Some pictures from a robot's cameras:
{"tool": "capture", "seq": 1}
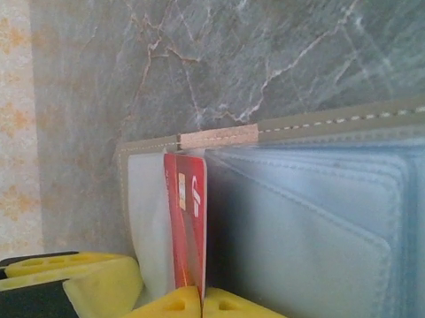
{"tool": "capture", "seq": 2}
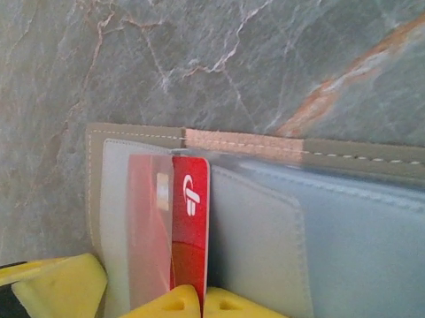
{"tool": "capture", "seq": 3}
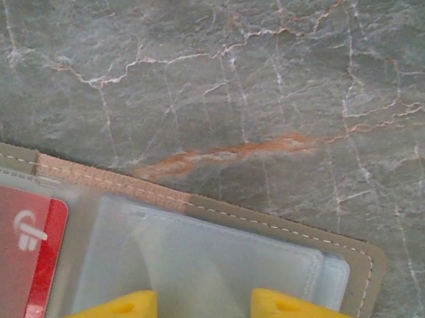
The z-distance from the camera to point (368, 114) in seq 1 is 7 centimeters.
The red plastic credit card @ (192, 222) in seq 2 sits 9 centimeters from the camera.
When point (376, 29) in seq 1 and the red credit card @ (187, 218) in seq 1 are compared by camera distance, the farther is the red credit card @ (187, 218) in seq 1.
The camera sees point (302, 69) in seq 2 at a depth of 8 centimeters.
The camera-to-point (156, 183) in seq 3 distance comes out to 10 centimeters.
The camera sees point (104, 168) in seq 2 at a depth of 15 centimeters.
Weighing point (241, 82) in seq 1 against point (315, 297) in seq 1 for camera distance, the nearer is point (315, 297) in seq 1.
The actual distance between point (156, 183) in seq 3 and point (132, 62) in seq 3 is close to 4 centimeters.
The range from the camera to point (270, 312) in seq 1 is 7 centimeters.
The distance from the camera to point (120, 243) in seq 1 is 20 centimeters.
